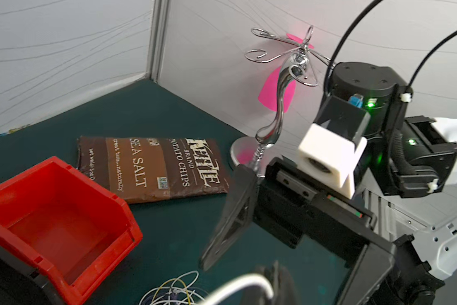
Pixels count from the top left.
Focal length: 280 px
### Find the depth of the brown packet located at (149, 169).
54.5cm

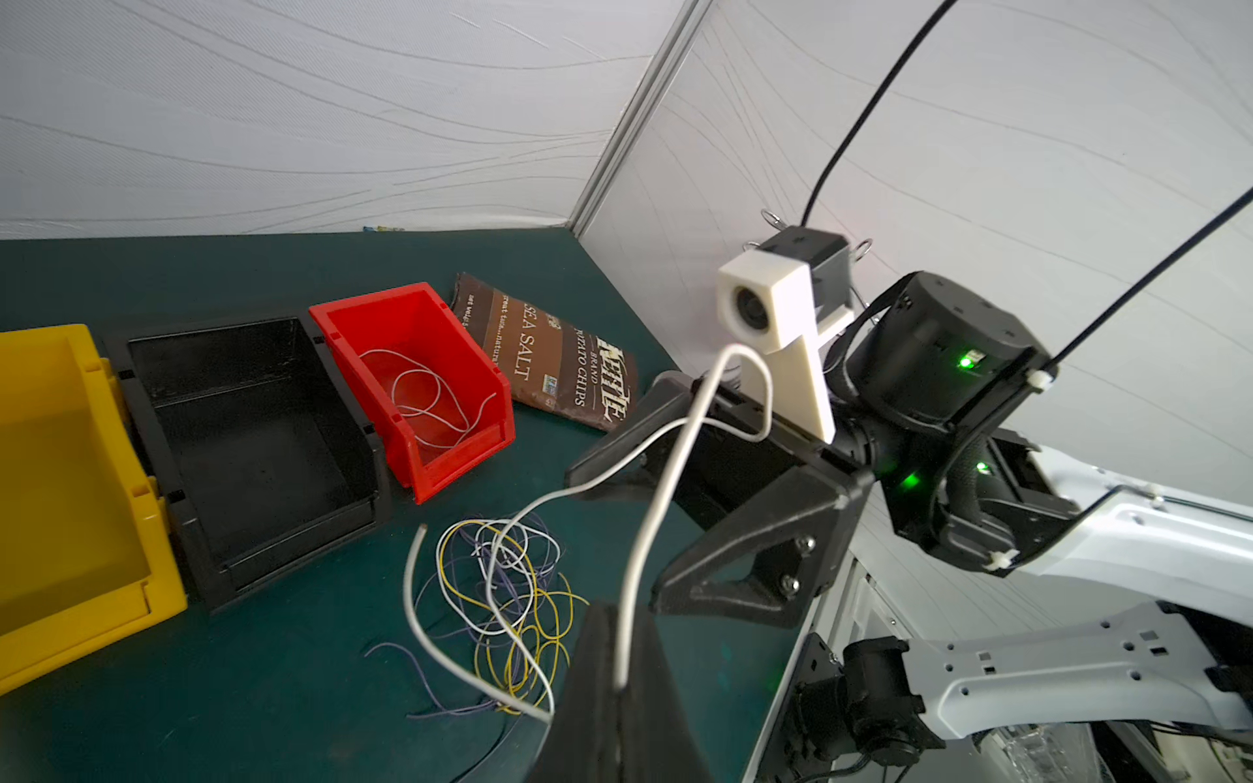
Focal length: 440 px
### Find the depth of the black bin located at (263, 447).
36.4cm

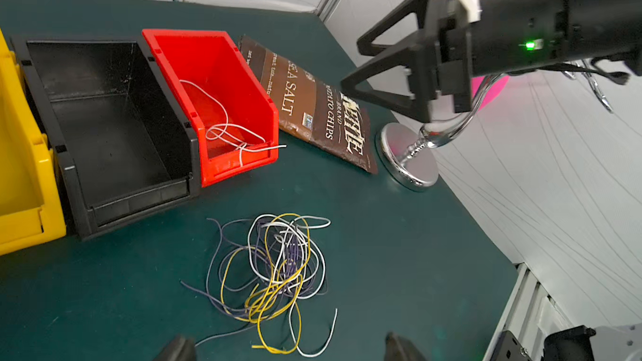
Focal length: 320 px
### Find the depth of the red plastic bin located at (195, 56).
43.2cm

